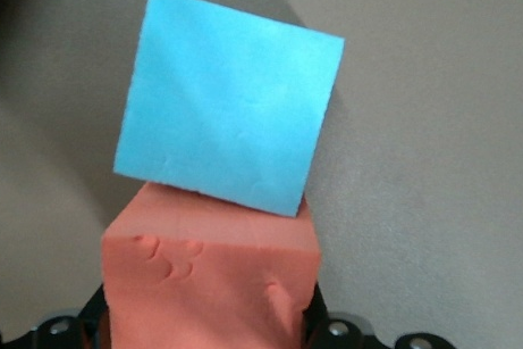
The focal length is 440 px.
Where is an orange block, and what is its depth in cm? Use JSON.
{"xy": [210, 277], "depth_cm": 12.5}
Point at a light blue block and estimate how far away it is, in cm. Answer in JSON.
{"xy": [230, 90], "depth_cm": 13.5}
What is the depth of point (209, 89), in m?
0.135
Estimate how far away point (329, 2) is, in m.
0.187
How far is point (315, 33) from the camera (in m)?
0.131
